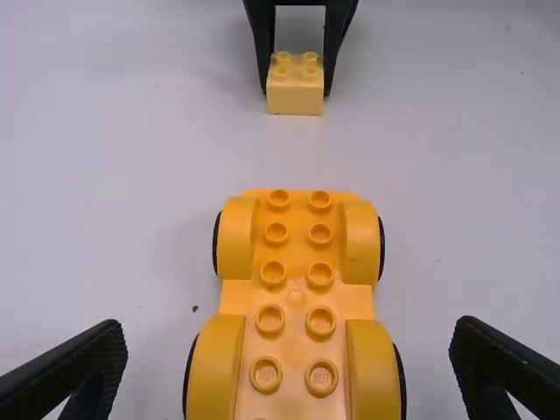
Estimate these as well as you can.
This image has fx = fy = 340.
- Say how the jaws should travel, in their own frame, to arrive at the yellow block near (296, 79). Give it in inches. Answer in a sentence.
- I can touch the yellow block near (296, 79) with my fingertips by moving 0.2 in right, 2.2 in up and 5.4 in forward.
